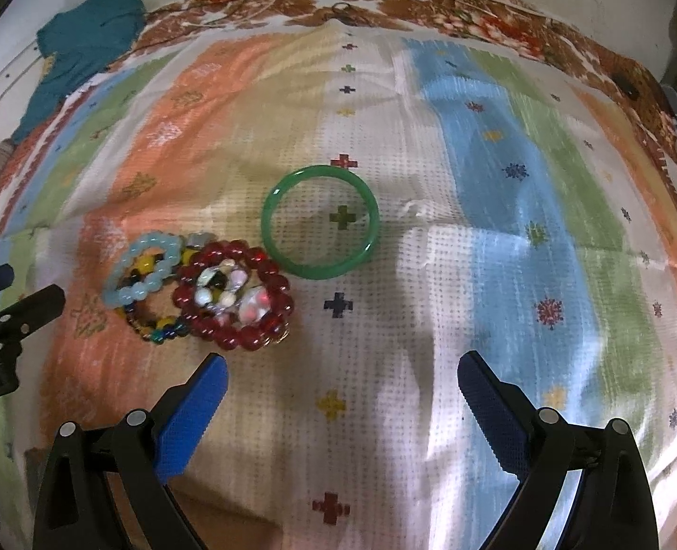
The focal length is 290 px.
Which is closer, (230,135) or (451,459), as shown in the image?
(451,459)

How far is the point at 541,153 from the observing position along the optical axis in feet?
0.738

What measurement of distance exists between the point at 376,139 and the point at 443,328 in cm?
15.5

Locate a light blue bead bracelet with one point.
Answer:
(143, 269)

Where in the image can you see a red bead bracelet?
[235, 295]

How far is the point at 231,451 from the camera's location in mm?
131

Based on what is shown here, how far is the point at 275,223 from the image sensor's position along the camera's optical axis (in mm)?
180

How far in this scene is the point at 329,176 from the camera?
183mm

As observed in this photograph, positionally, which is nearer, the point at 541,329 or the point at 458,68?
the point at 541,329

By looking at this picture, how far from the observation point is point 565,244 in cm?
17.3

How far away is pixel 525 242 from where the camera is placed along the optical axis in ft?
0.570

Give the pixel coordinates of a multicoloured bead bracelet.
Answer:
[158,328]

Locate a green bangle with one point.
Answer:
(320, 221)

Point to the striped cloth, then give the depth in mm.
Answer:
(490, 196), 191 mm

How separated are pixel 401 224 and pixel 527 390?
131 mm

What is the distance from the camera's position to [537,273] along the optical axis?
0.166 metres

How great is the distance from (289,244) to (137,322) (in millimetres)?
113

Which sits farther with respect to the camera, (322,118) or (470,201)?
(322,118)

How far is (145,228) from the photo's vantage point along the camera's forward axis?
18.4 centimetres

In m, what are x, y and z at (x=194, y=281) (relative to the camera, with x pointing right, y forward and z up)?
(-0.085, 0.157, -0.004)

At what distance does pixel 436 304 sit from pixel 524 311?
2.45 inches

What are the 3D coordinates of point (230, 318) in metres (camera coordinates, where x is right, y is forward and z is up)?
(-0.060, 0.152, -0.024)
